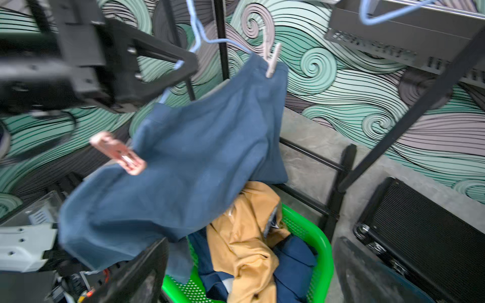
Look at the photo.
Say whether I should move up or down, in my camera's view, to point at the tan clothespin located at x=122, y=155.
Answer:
up
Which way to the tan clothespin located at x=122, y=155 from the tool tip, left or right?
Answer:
left
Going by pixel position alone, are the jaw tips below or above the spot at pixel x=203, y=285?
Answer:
above
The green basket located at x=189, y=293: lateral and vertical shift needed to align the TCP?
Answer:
left: 11.8 cm and down: 30.6 cm
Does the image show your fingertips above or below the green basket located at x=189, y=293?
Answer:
above
